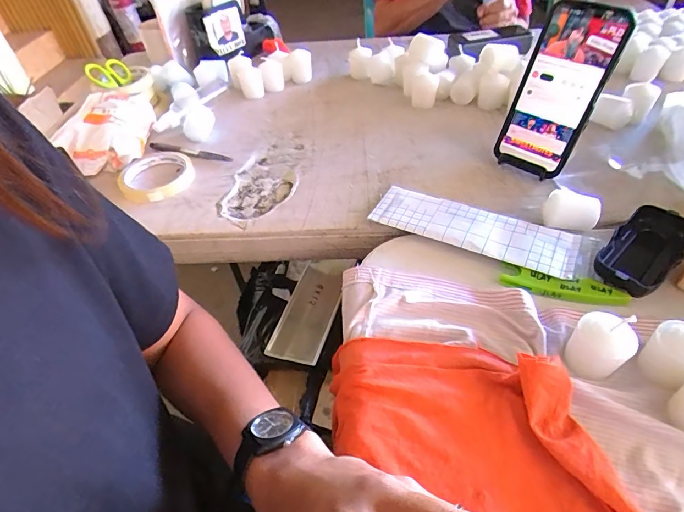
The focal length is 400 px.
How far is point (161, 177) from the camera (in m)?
0.50
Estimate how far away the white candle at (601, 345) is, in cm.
29.6
